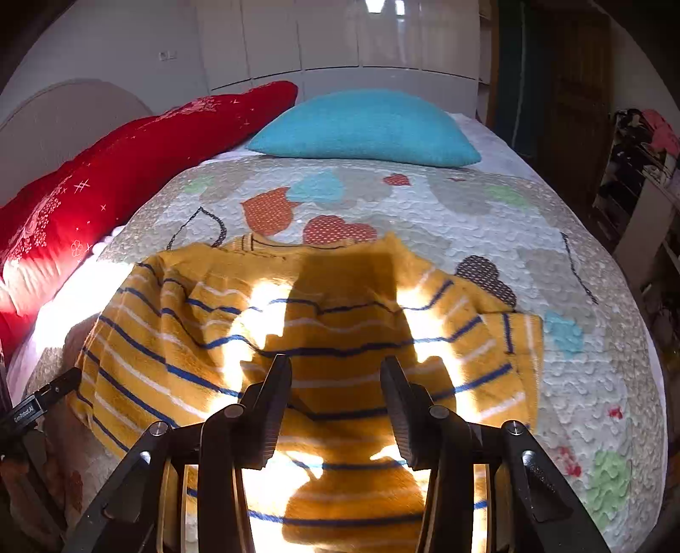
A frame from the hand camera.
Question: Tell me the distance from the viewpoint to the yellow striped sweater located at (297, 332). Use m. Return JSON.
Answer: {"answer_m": 0.174}

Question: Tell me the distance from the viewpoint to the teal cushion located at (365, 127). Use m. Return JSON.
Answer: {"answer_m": 0.387}

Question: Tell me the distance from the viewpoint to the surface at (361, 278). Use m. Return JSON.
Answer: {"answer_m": 0.227}

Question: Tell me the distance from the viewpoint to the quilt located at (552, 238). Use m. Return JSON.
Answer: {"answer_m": 0.266}

